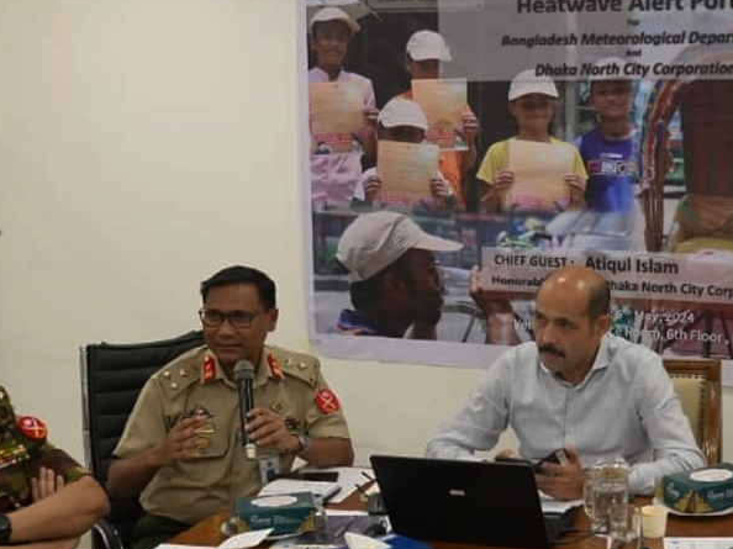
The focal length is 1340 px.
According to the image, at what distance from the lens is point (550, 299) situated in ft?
12.4

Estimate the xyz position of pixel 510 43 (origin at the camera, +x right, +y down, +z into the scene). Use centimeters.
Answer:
(50, -80, 473)

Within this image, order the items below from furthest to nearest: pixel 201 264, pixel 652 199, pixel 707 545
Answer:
pixel 201 264
pixel 652 199
pixel 707 545

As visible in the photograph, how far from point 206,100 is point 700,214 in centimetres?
199

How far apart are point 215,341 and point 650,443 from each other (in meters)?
1.31

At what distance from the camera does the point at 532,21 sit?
4685 mm

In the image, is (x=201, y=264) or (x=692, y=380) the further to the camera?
(x=201, y=264)

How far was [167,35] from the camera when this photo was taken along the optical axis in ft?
17.7

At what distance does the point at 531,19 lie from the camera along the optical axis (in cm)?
469

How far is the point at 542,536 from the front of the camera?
2.95 metres

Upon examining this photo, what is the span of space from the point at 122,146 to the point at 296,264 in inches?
36.8

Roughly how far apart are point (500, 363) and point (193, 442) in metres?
0.93

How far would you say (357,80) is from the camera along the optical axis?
5008mm

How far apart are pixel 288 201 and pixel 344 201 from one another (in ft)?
0.84

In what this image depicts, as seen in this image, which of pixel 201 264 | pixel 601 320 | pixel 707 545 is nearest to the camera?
pixel 707 545

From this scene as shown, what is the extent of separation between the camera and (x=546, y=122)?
4.70 m

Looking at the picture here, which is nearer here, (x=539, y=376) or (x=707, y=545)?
(x=707, y=545)

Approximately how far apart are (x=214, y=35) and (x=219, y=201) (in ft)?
2.09

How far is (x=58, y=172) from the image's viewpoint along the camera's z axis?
18.7 feet

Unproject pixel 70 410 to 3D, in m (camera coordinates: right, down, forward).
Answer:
(-1.28, 0.59, 5.83)

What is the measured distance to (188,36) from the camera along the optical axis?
5350 millimetres

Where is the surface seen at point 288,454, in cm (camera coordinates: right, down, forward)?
(-23, 52, 385)

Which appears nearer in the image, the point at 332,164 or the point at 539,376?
the point at 539,376
